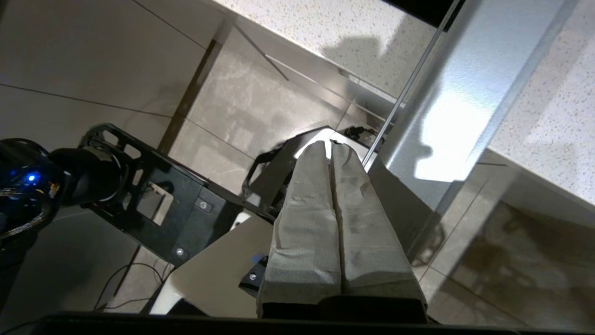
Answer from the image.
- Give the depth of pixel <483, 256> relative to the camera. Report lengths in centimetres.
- ~105.7 centimeters.
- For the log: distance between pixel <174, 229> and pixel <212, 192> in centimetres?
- ~8.3 centimeters.
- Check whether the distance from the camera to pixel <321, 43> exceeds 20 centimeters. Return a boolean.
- True
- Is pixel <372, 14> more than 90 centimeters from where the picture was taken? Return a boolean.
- False
